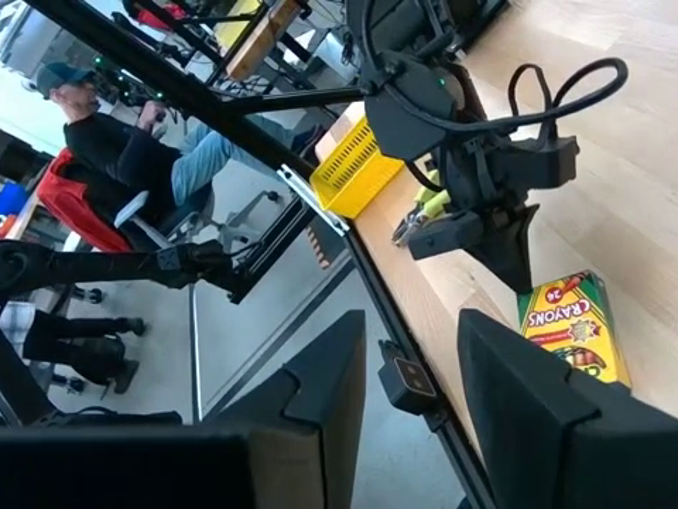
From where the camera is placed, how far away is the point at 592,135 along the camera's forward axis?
1.515 feet

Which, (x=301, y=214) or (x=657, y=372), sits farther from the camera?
(x=301, y=214)

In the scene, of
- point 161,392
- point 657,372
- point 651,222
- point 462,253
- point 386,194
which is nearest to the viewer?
point 657,372

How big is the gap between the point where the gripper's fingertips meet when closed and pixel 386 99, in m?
0.26

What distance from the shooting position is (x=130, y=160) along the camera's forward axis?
222.4 centimetres

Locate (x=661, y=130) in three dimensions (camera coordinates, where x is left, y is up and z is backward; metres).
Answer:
(-0.303, 0.116, -0.405)

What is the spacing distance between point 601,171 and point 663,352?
190mm

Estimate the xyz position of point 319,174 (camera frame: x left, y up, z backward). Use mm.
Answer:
(30, 132, -762)

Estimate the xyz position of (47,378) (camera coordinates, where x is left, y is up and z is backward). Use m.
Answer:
(2.204, -0.938, -3.648)

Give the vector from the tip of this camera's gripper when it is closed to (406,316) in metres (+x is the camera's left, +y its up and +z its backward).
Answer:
(-0.063, -0.056, -0.443)

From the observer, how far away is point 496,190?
1.157ft

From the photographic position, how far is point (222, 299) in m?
3.04

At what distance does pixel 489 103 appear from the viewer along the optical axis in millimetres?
606

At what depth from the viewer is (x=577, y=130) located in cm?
47.8

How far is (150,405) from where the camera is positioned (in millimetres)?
3103

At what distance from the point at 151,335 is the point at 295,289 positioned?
178.2 centimetres

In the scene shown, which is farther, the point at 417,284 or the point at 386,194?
the point at 386,194

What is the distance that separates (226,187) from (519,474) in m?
3.33

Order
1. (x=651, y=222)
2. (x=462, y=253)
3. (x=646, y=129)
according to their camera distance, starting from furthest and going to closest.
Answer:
(x=462, y=253), (x=646, y=129), (x=651, y=222)

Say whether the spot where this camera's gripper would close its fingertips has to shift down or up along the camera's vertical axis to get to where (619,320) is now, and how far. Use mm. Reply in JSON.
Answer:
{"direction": "down", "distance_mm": 37}

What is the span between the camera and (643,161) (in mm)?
405

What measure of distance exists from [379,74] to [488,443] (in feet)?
0.94

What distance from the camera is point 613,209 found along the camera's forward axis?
1.339ft

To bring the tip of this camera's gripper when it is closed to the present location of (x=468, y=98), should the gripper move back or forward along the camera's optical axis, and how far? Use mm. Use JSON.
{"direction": "forward", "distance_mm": 234}

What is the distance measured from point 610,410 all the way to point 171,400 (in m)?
3.15

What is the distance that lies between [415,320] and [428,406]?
11.4cm

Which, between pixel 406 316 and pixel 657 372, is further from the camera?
pixel 406 316
